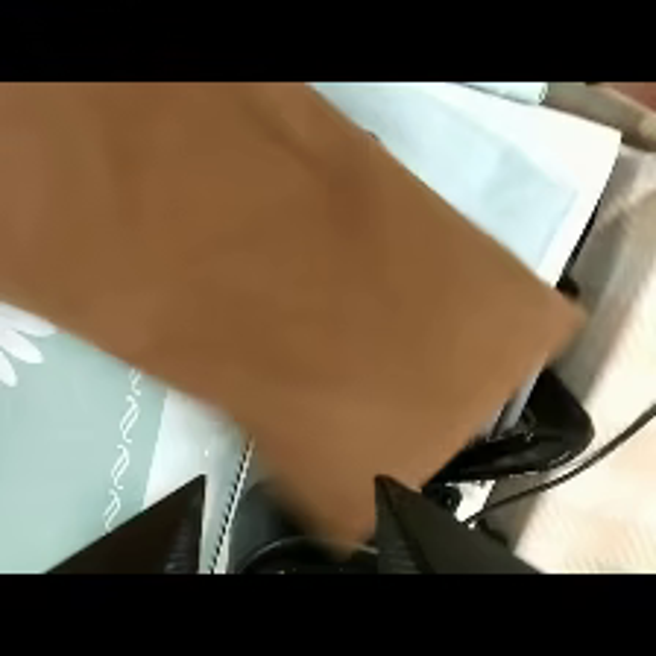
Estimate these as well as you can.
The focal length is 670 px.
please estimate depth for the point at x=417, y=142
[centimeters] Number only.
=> 38.9
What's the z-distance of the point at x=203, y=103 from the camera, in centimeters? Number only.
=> 35.8
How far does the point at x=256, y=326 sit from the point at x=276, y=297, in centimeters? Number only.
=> 2.1
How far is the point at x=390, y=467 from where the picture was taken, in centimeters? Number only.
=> 42.7
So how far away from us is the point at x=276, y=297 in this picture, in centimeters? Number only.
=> 39.0
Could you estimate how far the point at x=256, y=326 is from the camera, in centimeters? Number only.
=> 39.5
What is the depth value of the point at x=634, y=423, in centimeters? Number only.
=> 46.2
